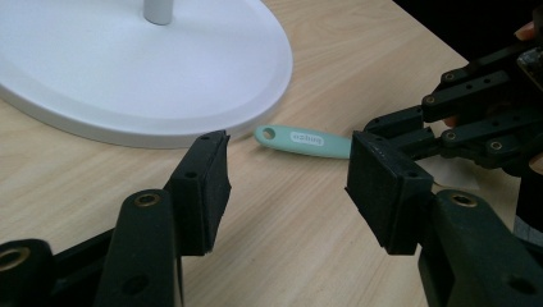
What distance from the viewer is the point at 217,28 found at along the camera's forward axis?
0.214m

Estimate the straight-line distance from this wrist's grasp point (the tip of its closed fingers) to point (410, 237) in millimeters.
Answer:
53

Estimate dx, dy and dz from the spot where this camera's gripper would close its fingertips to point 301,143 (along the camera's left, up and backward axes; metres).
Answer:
(-0.014, 0.001, -0.066)

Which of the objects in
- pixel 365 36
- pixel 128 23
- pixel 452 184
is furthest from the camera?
pixel 365 36

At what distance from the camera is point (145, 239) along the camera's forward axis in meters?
0.059

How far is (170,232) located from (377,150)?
0.217ft

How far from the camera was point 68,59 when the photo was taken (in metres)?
0.150

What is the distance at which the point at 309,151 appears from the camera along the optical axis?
17.8 cm

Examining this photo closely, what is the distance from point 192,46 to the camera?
0.633ft

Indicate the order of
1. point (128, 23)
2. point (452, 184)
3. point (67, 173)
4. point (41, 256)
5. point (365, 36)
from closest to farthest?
point (41, 256), point (67, 173), point (128, 23), point (452, 184), point (365, 36)

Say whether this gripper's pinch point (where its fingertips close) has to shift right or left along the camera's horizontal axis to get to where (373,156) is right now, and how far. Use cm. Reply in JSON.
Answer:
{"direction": "right", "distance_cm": 2.8}

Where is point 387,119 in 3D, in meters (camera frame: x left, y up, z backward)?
(-0.080, 0.024, -0.192)

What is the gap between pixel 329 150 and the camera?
18.3 centimetres

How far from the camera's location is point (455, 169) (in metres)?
0.245

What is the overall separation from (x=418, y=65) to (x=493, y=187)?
16.6cm

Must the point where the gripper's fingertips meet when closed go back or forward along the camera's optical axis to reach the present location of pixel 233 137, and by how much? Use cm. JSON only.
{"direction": "forward", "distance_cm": 6.6}

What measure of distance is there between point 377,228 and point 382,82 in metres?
0.234

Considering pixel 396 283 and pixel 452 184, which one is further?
pixel 452 184

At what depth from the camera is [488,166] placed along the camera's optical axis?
0.532ft

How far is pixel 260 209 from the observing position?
156 millimetres

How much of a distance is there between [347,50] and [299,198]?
0.197m

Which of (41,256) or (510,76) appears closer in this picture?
(41,256)

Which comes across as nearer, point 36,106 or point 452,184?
point 36,106

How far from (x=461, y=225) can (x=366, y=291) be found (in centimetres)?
11.0

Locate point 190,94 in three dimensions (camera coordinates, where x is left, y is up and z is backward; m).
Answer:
(0.050, 0.036, -0.169)

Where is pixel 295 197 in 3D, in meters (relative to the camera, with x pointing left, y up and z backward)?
(-0.014, -0.027, -0.169)

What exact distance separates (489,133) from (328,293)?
0.417 ft
